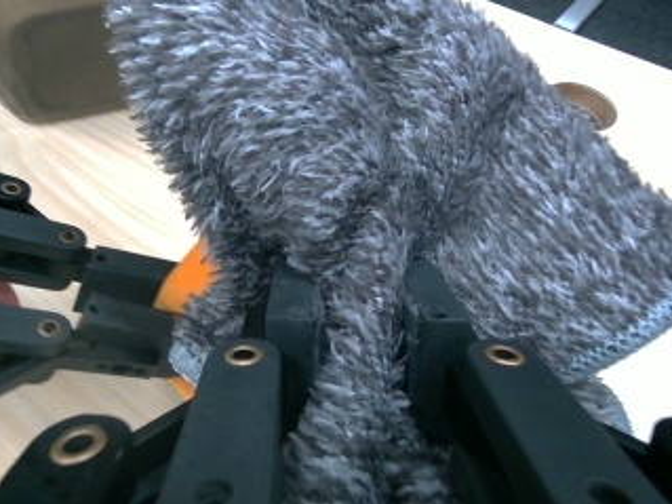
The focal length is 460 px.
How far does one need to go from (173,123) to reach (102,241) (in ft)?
0.58

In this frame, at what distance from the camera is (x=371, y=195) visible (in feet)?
0.29

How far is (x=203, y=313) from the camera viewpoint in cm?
9.2

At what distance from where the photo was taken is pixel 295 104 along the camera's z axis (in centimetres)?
8.6

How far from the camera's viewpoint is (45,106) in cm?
26.7

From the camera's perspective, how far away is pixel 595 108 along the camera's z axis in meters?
0.33

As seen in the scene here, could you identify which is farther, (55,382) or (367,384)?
(55,382)

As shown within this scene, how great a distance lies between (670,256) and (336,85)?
78mm

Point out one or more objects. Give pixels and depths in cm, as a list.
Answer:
- grey fuzzy cloth [409,148]: 9.3 cm

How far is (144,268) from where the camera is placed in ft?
0.41

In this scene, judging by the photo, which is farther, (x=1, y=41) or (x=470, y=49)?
(x=1, y=41)

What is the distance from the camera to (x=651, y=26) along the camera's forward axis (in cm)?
159.3

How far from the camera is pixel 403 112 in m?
0.10

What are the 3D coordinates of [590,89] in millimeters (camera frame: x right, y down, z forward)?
(184, -118, 341)

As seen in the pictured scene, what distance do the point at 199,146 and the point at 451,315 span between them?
0.181 feet

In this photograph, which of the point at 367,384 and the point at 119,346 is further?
the point at 119,346

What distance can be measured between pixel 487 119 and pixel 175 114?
7.0 centimetres

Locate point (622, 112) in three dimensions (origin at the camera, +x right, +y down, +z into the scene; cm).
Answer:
(19.8, -9.7, 32.8)
